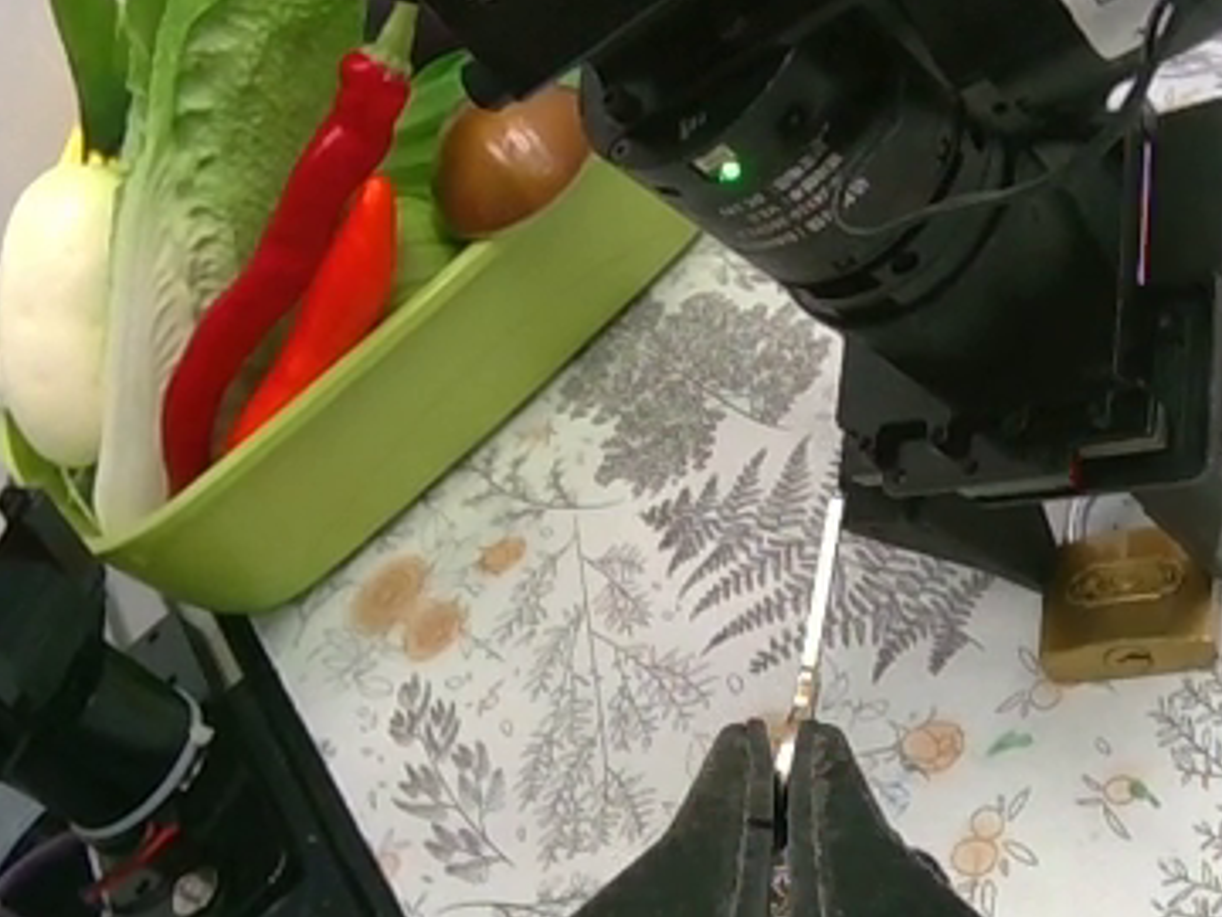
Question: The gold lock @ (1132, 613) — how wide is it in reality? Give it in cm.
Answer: The gold lock @ (1132, 613) has a width of 5 centimeters.

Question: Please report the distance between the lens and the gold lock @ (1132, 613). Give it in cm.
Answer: The estimated depth of the gold lock @ (1132, 613) from the camera is 36 centimeters.

